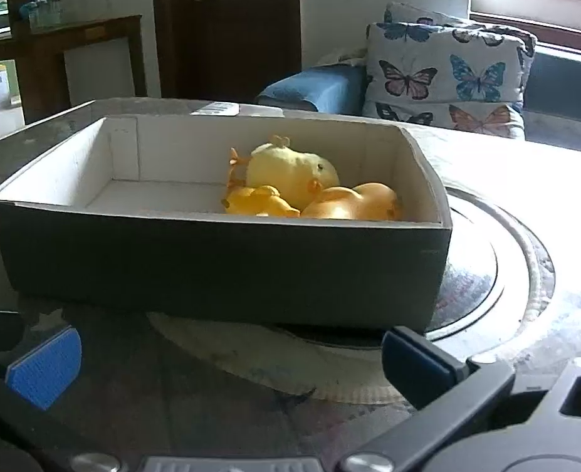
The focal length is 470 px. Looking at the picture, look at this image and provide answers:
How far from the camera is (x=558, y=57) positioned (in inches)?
59.84

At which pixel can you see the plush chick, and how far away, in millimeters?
(294, 172), 359 millimeters

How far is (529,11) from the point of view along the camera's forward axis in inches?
79.54

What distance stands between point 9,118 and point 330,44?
279.7cm

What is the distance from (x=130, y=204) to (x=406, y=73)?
143.0 centimetres

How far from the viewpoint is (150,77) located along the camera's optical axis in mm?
2461

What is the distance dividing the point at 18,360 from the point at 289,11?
2196 millimetres

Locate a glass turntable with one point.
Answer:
(514, 259)

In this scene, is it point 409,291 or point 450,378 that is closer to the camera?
point 450,378

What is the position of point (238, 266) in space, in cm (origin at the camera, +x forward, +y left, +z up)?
(25.1, 2.8, -1.7)

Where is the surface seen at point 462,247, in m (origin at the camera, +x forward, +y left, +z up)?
(0.353, -0.137, -0.010)

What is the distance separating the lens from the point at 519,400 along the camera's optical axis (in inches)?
3.23

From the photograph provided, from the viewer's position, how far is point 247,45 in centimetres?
232.8

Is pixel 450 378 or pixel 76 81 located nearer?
pixel 450 378

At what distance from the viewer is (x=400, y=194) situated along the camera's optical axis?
37.3 centimetres

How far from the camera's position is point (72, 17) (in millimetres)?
2403

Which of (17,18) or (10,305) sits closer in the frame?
(10,305)

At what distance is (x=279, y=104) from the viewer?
137.0cm

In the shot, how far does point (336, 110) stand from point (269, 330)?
1311 mm
